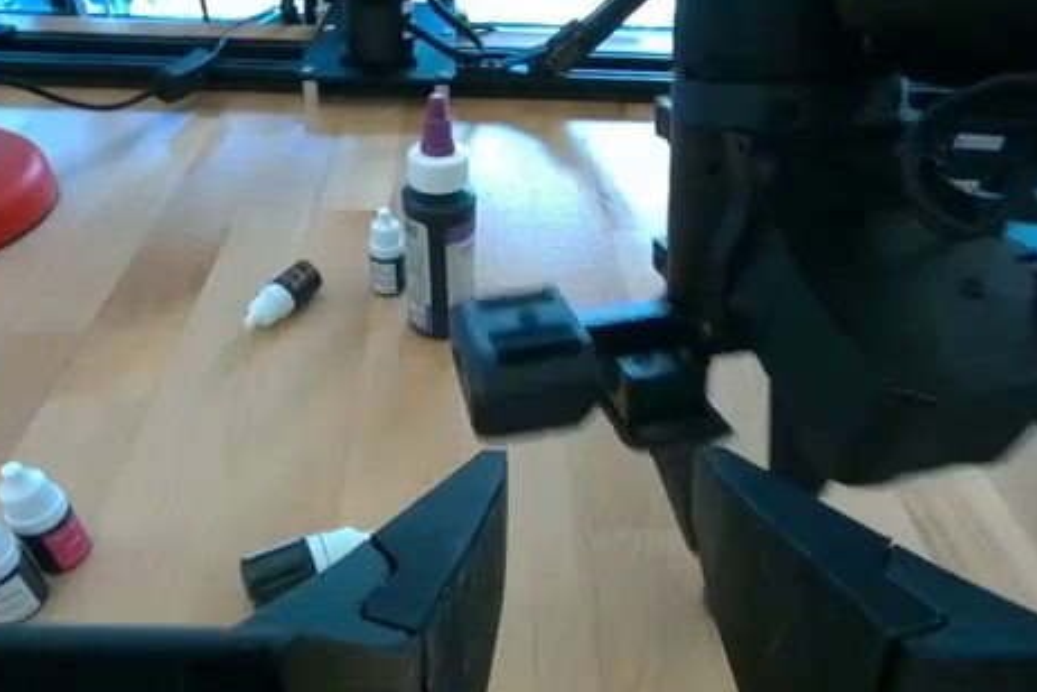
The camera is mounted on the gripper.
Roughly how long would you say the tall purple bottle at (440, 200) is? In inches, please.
4.6 inches
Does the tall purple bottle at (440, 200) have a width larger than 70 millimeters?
no
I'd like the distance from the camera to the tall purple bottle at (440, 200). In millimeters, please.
323 millimeters
